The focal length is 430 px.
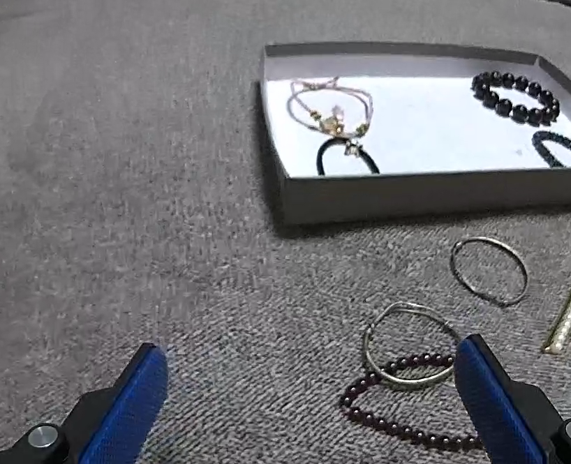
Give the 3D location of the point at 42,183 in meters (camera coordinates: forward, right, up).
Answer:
(0.270, -0.173, 0.034)

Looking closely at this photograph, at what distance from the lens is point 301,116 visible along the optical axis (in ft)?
1.073

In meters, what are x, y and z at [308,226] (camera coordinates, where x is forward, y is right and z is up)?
(0.247, 0.013, 0.003)

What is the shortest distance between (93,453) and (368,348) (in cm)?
14.2

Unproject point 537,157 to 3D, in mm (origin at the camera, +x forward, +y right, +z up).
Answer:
(298, 201, 60)

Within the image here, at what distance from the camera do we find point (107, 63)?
392mm

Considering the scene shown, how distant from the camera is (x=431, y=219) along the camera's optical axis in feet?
0.817

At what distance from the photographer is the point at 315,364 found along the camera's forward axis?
18.3 centimetres

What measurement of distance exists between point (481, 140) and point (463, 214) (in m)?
0.096

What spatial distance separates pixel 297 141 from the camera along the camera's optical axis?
0.303 meters

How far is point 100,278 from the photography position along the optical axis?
0.710 ft

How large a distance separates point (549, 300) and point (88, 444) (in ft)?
0.752

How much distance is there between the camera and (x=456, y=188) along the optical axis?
234 millimetres

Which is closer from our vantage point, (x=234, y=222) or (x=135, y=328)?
(x=135, y=328)

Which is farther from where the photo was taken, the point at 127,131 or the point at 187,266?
the point at 127,131

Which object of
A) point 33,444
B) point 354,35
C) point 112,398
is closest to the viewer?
point 33,444

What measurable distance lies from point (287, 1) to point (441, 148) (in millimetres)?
350

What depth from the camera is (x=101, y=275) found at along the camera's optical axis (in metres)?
0.217

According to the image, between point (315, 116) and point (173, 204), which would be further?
point (315, 116)

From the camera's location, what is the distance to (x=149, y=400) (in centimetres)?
10.3

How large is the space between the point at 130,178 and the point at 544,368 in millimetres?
270

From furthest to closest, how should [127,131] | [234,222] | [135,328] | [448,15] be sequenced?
[448,15]
[127,131]
[234,222]
[135,328]

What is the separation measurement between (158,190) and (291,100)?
14.2 centimetres
